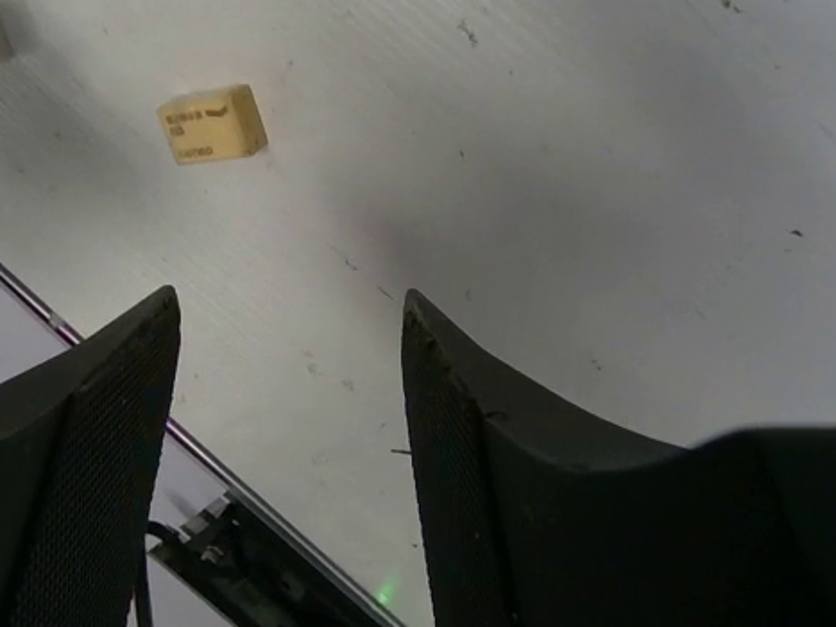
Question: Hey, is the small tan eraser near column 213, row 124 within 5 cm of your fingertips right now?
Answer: No.

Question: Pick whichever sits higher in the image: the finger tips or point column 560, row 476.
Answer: The finger tips.

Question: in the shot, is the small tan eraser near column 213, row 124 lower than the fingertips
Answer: No.

